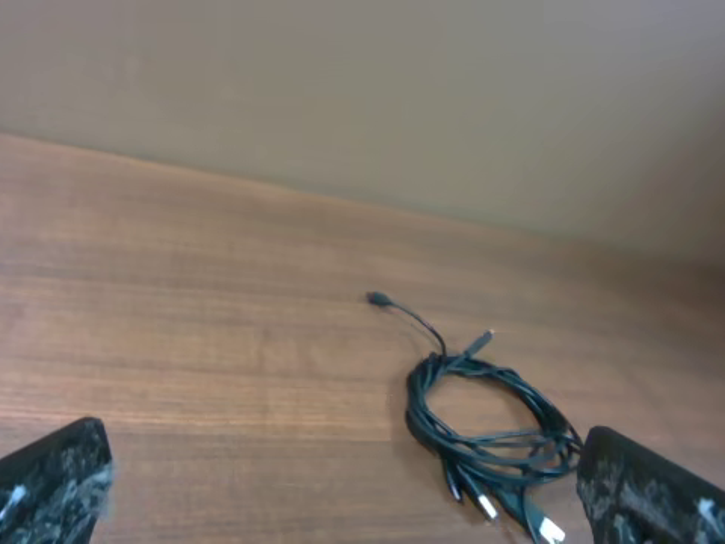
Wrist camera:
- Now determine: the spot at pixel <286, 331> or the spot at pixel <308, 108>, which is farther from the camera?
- The spot at pixel <308, 108>
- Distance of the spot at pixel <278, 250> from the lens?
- 49.0 centimetres
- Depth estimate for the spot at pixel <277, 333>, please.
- 38.4 centimetres
